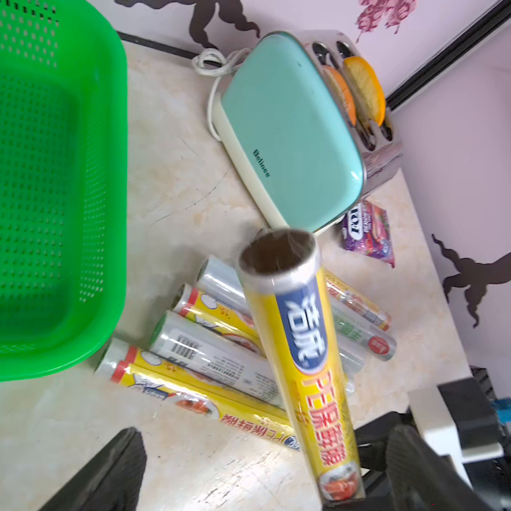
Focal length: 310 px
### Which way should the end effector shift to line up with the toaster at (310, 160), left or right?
Right

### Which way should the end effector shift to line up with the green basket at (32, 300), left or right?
Left

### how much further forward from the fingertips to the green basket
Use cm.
21.0 centimetres

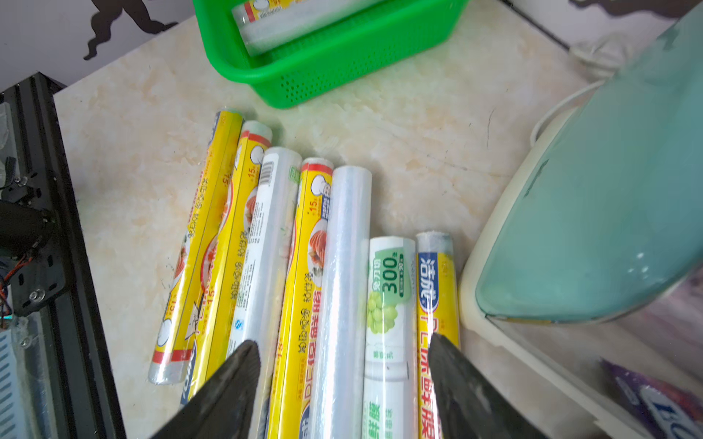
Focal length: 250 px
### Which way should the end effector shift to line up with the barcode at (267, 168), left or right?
Left

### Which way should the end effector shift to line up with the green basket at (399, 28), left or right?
Right

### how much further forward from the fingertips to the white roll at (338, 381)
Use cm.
7.1 centimetres

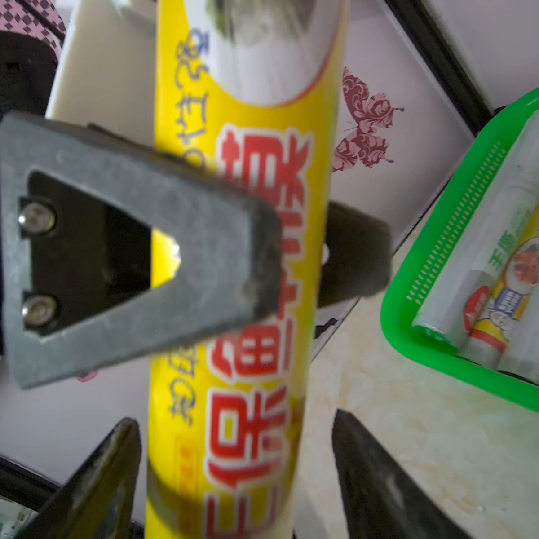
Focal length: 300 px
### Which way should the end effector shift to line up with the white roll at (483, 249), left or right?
Right

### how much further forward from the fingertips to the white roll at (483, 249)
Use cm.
23.1 centimetres

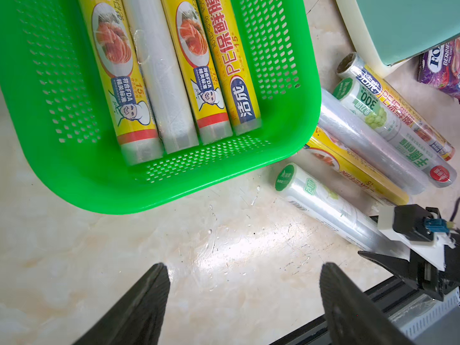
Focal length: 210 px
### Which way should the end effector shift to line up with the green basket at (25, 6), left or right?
Left

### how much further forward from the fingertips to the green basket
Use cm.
13.0 centimetres

